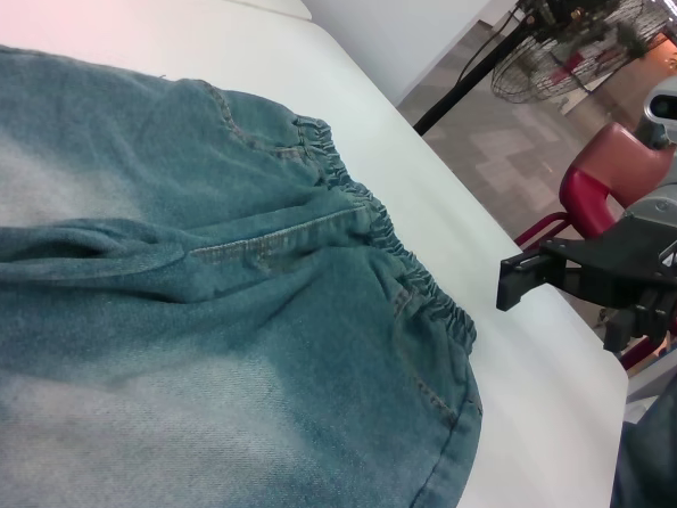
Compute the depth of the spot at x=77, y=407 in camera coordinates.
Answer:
Roughly 26.9 centimeters
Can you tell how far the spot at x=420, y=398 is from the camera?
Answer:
Roughly 45.5 centimeters
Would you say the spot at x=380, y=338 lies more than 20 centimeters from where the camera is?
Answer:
Yes
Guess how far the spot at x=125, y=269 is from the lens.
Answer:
Roughly 29.6 centimeters
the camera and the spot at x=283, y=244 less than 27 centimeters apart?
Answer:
No
